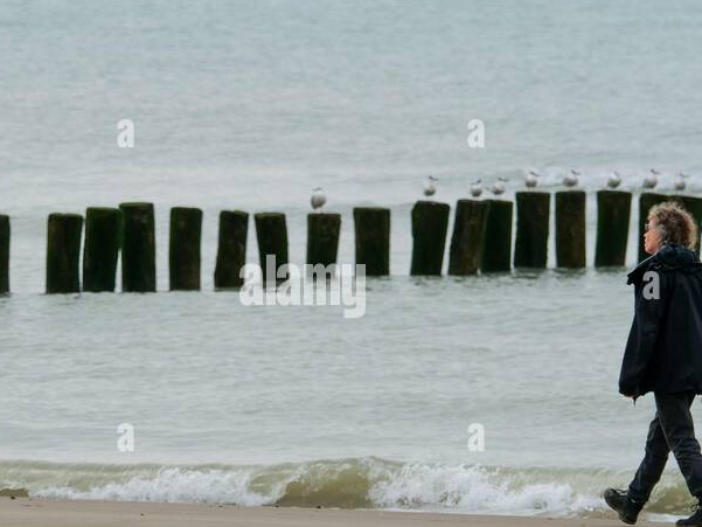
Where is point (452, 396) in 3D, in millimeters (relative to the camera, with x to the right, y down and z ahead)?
(762, 999, 15456)

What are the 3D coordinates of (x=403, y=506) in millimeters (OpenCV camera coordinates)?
(279, 1287, 10899)

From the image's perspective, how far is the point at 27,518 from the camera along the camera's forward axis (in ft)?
30.5

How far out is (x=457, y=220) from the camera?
2152 centimetres

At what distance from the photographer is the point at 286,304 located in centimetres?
1996

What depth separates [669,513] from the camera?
1057cm

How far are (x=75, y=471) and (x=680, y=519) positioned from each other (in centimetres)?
377

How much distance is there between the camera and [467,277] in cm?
2148

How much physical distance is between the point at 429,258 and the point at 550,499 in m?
10.6

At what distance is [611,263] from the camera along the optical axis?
22.2 metres

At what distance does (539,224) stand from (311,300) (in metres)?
3.23

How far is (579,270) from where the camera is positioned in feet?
72.2

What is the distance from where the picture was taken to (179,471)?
11523 millimetres

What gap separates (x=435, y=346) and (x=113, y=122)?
91.5 feet

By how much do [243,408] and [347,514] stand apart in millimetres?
4808

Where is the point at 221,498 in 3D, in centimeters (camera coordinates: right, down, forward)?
(-70, 128, 1117)

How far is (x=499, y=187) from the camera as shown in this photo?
27016mm

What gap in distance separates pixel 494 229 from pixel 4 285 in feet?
17.0
